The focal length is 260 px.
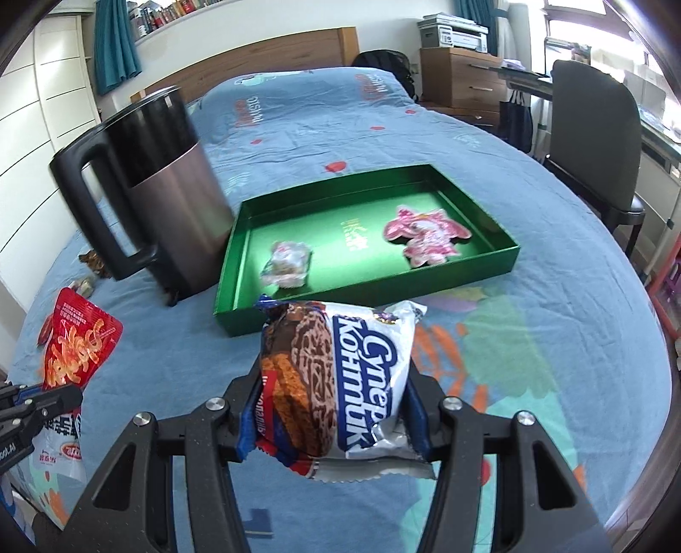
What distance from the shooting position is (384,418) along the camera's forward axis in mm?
78

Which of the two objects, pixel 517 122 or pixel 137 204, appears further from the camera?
pixel 517 122

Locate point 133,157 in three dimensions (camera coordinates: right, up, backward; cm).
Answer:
(-18.5, 11.8, -16.9)

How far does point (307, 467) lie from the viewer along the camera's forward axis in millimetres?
75

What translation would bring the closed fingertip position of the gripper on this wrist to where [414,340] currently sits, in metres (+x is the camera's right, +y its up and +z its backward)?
(0.063, -0.007, -0.065)

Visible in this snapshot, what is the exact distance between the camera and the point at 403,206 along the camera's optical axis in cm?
33.5

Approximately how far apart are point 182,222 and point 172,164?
0.064m

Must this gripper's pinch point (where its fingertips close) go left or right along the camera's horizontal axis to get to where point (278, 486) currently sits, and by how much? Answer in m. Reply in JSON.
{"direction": "left", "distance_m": 0.038}

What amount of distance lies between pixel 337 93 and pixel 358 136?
50.4cm

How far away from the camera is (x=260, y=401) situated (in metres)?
0.079

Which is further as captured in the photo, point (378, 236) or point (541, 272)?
point (378, 236)

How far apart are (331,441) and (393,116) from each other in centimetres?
91.3

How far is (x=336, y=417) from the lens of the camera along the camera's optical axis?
0.075m

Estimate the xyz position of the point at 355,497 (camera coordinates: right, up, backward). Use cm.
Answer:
(1.4, -13.5, -12.5)

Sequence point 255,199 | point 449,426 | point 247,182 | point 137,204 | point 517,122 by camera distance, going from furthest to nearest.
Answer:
point 517,122 → point 247,182 → point 255,199 → point 137,204 → point 449,426

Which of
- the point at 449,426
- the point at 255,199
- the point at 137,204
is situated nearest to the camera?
the point at 449,426

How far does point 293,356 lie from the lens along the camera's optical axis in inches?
3.34

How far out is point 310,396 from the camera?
7.7cm

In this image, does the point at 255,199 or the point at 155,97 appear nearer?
the point at 155,97

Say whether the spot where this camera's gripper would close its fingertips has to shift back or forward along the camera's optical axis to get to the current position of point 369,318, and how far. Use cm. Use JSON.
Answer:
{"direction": "back", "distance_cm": 3.2}

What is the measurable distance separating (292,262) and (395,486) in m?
0.220

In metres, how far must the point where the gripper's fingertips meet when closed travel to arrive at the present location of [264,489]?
0.116

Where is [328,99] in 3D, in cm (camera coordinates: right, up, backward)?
(-1.8, 76.3, -88.0)

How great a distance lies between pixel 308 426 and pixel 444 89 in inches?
72.41

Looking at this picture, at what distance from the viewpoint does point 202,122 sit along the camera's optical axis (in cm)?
91.4

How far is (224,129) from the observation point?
88.7 cm

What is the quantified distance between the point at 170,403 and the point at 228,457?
7.05 inches
